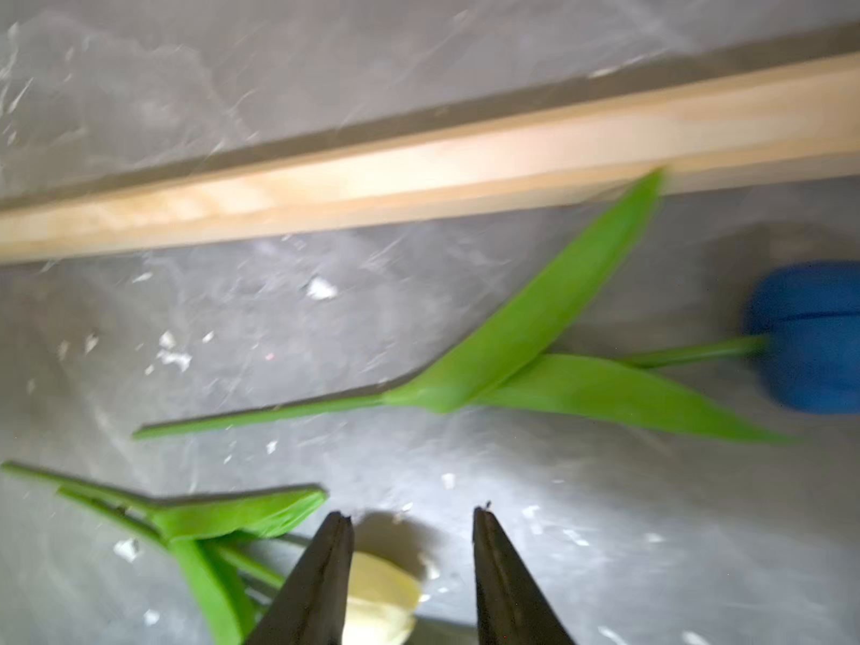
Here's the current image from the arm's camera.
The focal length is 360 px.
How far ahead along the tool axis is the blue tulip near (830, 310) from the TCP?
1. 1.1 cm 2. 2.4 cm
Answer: 2
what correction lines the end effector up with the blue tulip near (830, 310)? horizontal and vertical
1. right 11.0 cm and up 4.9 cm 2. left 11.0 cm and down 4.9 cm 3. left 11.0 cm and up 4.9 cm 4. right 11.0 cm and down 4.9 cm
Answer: 1
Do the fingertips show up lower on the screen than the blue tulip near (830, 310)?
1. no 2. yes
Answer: 2
